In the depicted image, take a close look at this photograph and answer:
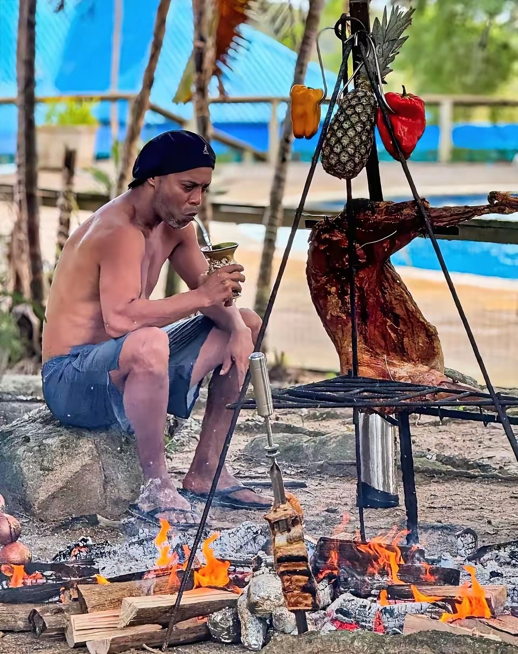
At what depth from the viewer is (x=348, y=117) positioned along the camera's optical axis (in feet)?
21.8

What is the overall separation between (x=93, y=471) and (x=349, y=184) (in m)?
2.33

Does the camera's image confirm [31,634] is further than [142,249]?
No

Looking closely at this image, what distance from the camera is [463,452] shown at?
11.4 m

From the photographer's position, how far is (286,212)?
15695 millimetres

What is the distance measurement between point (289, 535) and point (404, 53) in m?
44.7

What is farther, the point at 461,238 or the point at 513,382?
the point at 513,382

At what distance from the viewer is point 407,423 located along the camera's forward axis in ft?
24.9

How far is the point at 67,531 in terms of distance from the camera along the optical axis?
8.63 metres

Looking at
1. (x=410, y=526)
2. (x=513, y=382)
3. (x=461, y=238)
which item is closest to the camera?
(x=410, y=526)

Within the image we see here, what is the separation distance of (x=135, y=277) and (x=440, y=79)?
39549 mm

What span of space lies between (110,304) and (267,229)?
24.1 feet

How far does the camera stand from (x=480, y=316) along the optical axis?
21453 mm

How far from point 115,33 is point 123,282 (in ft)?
67.2

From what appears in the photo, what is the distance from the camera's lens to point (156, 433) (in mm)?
8711

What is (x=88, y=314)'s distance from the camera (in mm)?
8875

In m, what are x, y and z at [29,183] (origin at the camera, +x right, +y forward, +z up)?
(-1.98, 15.86, 1.24)

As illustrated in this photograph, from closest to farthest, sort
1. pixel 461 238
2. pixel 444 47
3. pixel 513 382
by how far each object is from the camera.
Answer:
pixel 461 238, pixel 513 382, pixel 444 47

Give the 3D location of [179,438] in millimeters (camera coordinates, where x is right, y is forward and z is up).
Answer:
(-508, 11781, -716)

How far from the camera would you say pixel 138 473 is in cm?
906

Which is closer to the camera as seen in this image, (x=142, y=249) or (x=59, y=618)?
(x=59, y=618)

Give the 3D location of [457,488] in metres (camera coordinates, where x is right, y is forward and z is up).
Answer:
(1.10, 10.17, -0.90)

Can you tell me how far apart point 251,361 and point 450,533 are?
272 centimetres
